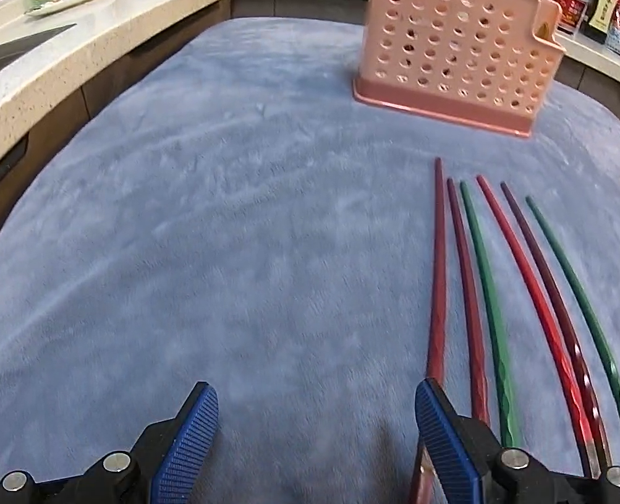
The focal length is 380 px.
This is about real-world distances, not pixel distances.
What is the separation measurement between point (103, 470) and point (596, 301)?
27.2 cm

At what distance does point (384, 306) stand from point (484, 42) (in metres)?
0.247

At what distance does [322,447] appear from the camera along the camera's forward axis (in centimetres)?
13.7

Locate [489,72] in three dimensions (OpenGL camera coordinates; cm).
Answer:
(15.8, 16.3, -28.6)

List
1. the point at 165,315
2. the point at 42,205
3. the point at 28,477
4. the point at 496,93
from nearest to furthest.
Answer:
1. the point at 28,477
2. the point at 165,315
3. the point at 42,205
4. the point at 496,93

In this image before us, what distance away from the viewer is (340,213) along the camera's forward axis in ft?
0.738

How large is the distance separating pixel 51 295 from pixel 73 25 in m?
0.440

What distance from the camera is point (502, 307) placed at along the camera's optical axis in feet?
0.623

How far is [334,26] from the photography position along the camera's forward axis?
1.667 ft

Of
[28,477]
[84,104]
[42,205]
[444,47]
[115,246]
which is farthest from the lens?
[84,104]

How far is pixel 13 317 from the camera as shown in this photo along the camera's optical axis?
16.0 cm

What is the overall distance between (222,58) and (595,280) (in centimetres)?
42.2

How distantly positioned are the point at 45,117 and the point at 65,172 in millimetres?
106

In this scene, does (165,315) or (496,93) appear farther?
(496,93)

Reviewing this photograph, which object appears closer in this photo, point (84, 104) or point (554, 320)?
point (554, 320)

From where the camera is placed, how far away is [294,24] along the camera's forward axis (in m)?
0.506

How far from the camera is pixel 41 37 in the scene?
1.211ft

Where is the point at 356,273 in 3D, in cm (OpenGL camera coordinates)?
(2.4, -1.1, -19.7)

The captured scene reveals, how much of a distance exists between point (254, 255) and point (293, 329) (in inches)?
1.90

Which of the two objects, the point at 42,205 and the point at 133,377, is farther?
the point at 42,205

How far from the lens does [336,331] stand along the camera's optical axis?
0.567 ft

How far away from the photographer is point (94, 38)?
0.312 metres

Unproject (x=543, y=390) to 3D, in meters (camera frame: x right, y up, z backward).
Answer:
(0.119, -0.068, -0.157)
